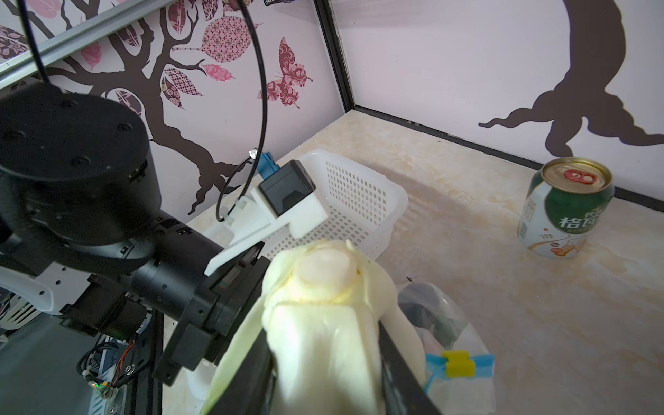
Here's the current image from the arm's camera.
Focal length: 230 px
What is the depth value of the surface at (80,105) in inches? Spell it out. five inches
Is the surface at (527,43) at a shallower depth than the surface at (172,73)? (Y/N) Y
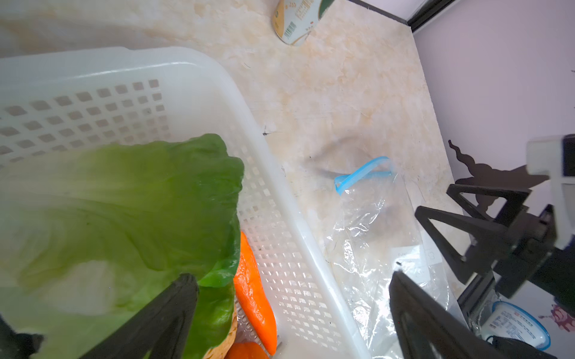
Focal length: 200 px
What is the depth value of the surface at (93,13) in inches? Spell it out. eight inches
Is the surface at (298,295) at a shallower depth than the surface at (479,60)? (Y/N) Y
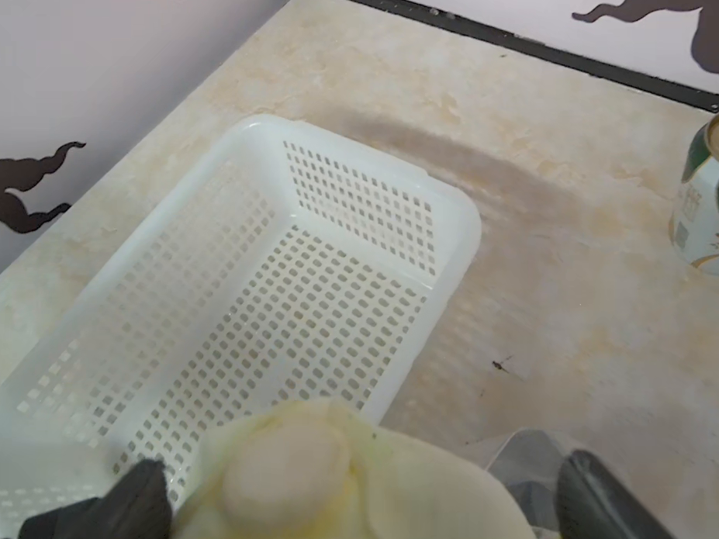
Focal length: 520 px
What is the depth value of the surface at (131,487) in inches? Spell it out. four inches
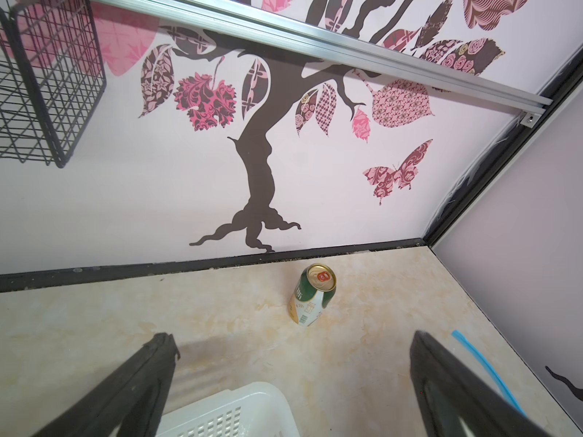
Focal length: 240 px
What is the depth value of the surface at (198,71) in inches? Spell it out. twelve inches
